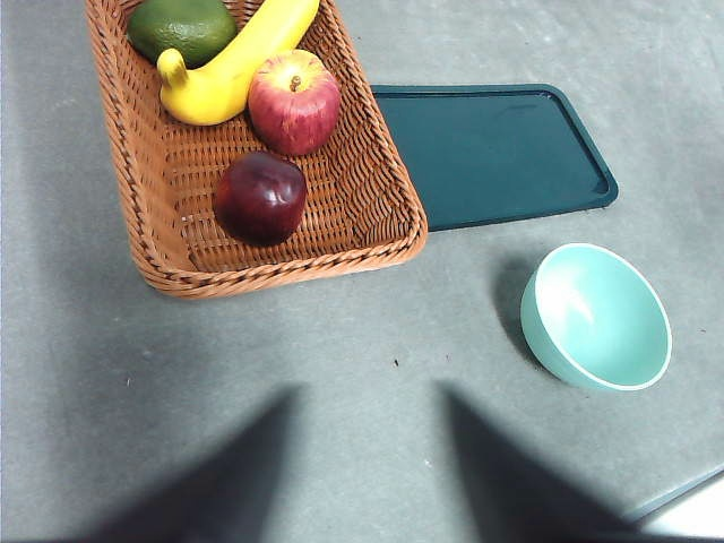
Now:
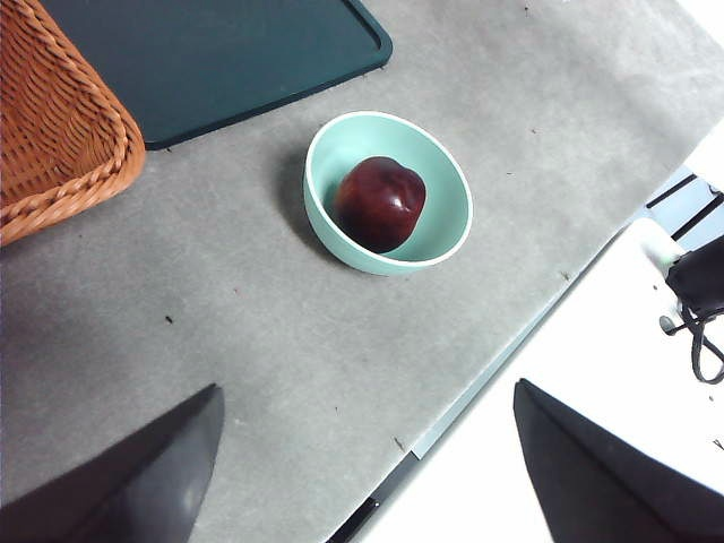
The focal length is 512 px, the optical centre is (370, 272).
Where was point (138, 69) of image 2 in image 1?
[418, 170]
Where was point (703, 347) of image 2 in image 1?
out of view
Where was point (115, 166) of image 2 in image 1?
[407, 243]
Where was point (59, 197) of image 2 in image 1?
[369, 255]
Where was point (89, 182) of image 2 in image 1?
[388, 251]
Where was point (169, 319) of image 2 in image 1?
[396, 362]
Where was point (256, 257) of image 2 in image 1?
[468, 335]
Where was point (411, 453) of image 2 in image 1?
out of view
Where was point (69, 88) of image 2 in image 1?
[386, 180]
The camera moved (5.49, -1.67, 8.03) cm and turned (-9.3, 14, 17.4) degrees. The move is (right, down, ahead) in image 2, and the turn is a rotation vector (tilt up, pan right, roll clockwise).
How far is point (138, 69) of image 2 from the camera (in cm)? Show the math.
In image 1: (418, 170)
Lens distortion: small
Corrected for the turn = (418, 170) rotated by (9.3, -14, -17.4) degrees = (245, 88)
Shift in x = 245 − 138 = 107 px
Pixels from centre = 245 − 370 = -125 px
Depth = (focal length × move right − pixels from centre × move ahead) ÷ shift = (512 × 5.49 − (-125) × 8.03) ÷ 107 = (2810.88 − (-1003.75)) ÷ 107 = 3814.63 ÷ 107 = 35.7 cm
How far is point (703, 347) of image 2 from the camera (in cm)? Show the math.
In image 1: out of view, so can't triangulate
Estimated depth ≈ 46.2 cm
